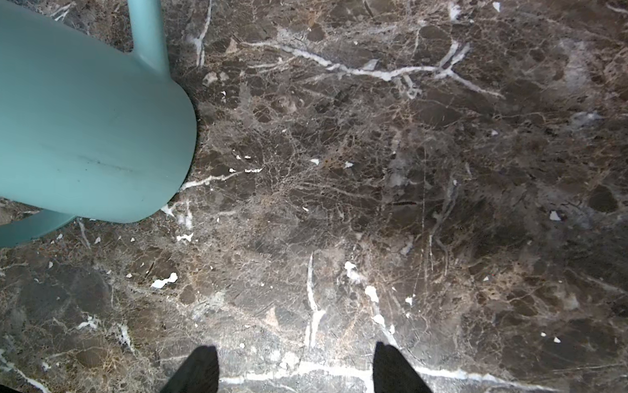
Operator: Estimate the distance from the camera to pixel (545, 39). No need to be exact. Write numbers in words.
Robot: twenty-three centimetres
Operator: Distance from camera: which is greater, pixel (172, 259) or pixel (352, 367)?
Robot: pixel (172, 259)
Operator: Please compute the straight-line distance between pixel (545, 39) and pixel (373, 302). No need to be exact. Write numbers in words.
Robot: twenty-three centimetres
Operator: Measure pixel (172, 259) to pixel (499, 319), straight line. No need to be exact. Write numbers in words.
Robot: twenty-eight centimetres
Operator: Is pixel (373, 302) less than 50 centimetres out from the lens? True or false?
Robot: true
